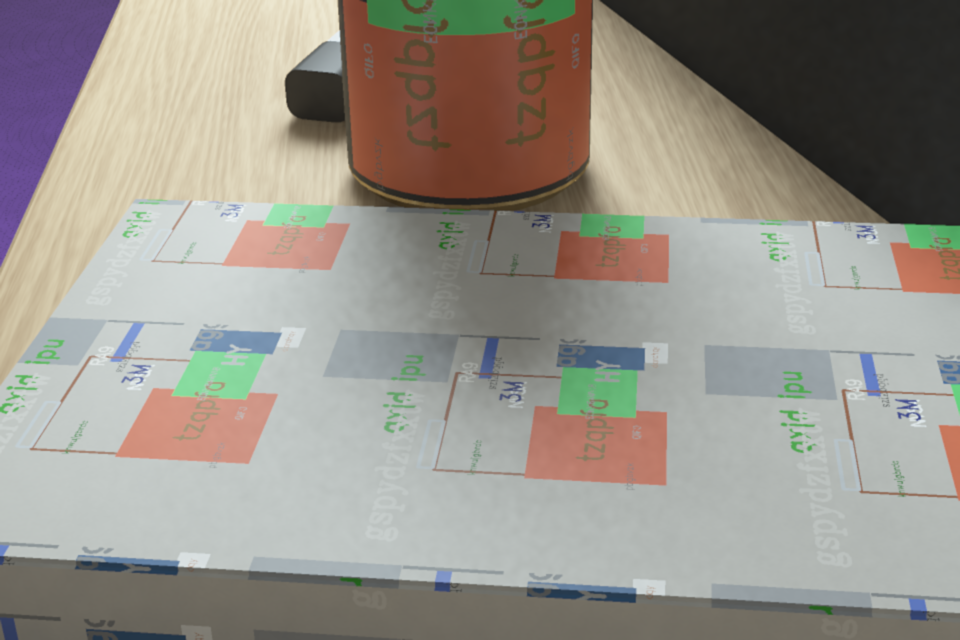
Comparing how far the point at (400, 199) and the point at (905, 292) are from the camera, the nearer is the point at (905, 292).
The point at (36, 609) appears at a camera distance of 9.6 inches.
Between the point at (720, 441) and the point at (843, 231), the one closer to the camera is the point at (720, 441).
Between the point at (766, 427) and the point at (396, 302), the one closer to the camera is the point at (766, 427).
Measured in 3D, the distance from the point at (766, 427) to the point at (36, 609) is 5.0 inches.
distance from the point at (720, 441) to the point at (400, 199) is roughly 5.9 inches
